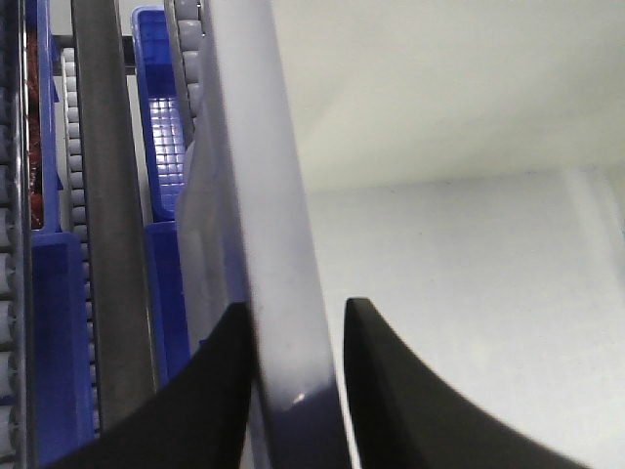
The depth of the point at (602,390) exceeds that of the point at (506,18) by 0.146 m.
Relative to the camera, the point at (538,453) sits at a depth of 0.061 m.
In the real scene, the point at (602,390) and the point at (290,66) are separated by 0.315 m, point to point.
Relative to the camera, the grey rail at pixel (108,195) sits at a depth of 0.364 m.
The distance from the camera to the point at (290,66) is 0.192 m.
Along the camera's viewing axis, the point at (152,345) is 0.334 m out.
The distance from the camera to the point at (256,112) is 0.112 m.
